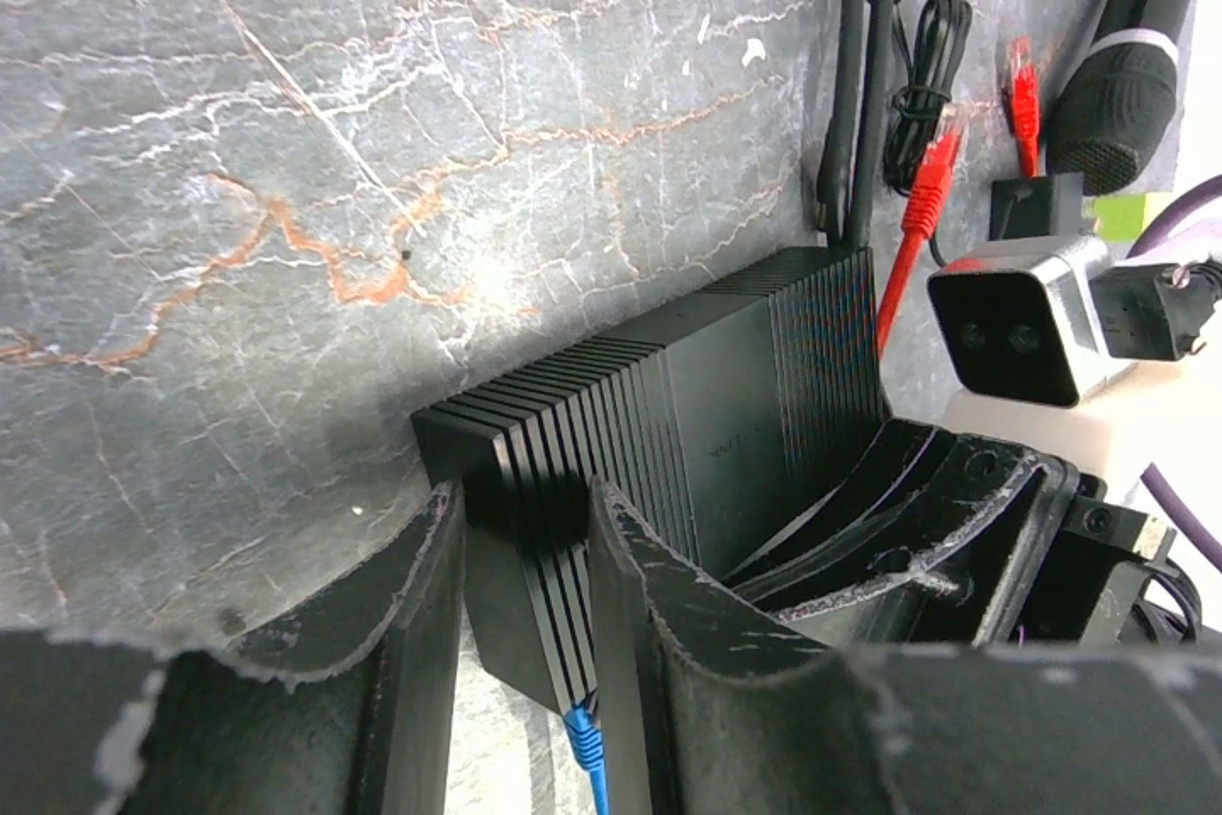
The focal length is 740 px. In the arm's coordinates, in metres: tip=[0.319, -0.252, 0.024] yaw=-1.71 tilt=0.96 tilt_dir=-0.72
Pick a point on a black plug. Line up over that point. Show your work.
Black plug: pixel (1156, 297)
Spot straight below the gripper: (526, 501)
Error right in the picture ≈ 0.138 m
Error up in the picture ≈ 0.041 m
Picture right, in the arm's axes = (cos(yaw), sin(yaw)) = (cos(-1.71), sin(-1.71)) = (-0.139, -0.990)
Picture up, in the arm's axes = (-sin(yaw), cos(yaw)) = (0.990, -0.139)
Move = error right × picture right + error up × picture up = 0.138 × (-0.139, -0.990) + 0.041 × (0.990, -0.139) = (0.021, -0.142) m
Goal = tip + move = (0.319, -0.252) + (0.021, -0.142) = (0.340, -0.394) m
Distance to move = √(0.021² + (-0.142)²) = 0.144 m
Already lined up (within 0.02 m)? 0.144 ≥ 0.02, so no
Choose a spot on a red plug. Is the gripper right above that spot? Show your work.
Red plug: pixel (941, 157)
Spot straight below the gripper: (526, 501)
Error right in the picture ≈ 0.166 m
Error up in the picture ≈ 0.088 m
Picture right, in the arm's axes = (cos(yaw), sin(yaw)) = (cos(-1.71), sin(-1.71)) = (-0.139, -0.990)
Picture up, in the arm's axes = (-sin(yaw), cos(yaw)) = (0.990, -0.139)
Move = error right × picture right + error up × picture up = 0.166 × (-0.139, -0.990) + 0.088 × (0.990, -0.139) = (0.064, -0.177) m
Goal = tip + move = (0.319, -0.252) + (0.064, -0.177) = (0.383, -0.429) m
Distance to move = √(0.064² + (-0.177)²) = 0.188 m
Lined up (within 0.02 m)? 0.188 ≥ 0.02, so no
